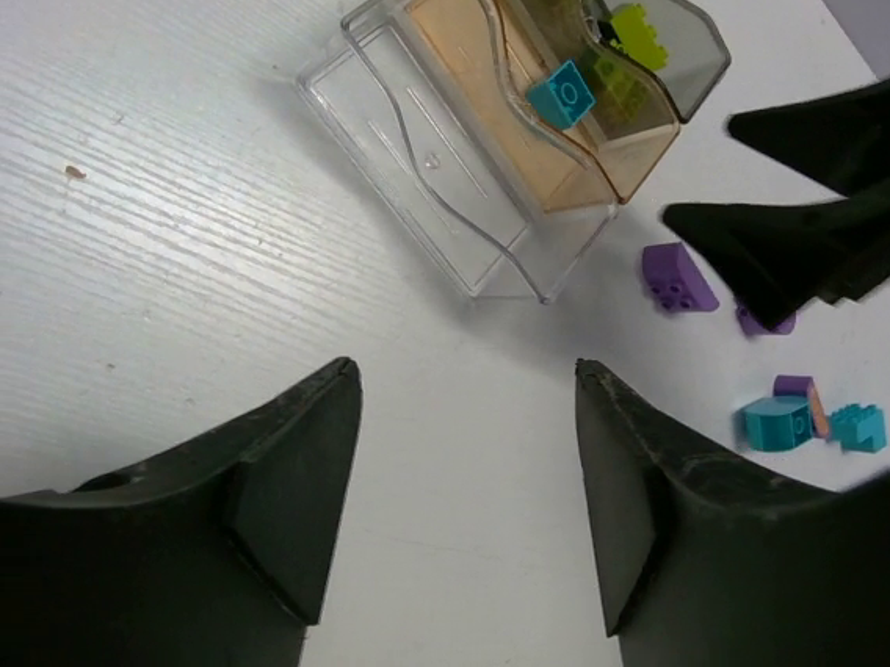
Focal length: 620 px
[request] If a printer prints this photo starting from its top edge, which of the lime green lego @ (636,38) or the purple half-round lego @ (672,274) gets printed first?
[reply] The lime green lego.
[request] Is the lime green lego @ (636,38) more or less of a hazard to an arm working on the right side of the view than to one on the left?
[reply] More.
